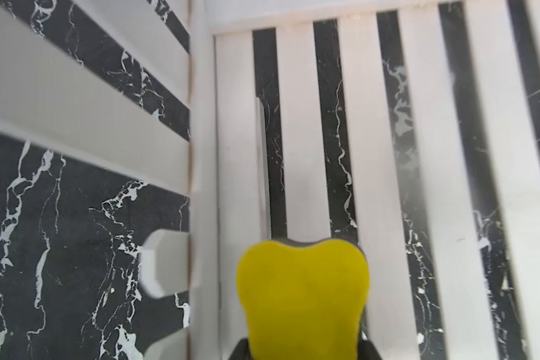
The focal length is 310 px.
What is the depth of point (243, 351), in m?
0.086
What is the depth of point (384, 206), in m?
0.136
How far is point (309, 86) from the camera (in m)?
0.150
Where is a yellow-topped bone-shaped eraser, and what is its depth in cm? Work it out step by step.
Position in the image: (301, 285)
Edges: (250, 352), (356, 352)
Span in pixels = 356 − 250 = 106 px
Real span ≈ 2.8 cm
Distance = focal length × real span / span in pixels = 310 × 2.8 / 106 = 8.2 cm
